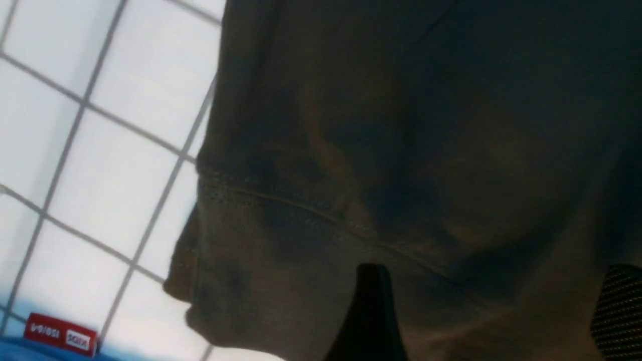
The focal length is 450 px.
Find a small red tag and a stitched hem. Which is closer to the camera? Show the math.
Small red tag: at (60, 334), depth ≈ 16.8 cm
Stitched hem: at (301, 205), depth ≈ 14.1 cm
Compare the depths: 14.1 < 16.8
Closer: stitched hem
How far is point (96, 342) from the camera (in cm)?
16.7
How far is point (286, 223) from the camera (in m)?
0.14
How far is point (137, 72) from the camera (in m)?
0.15
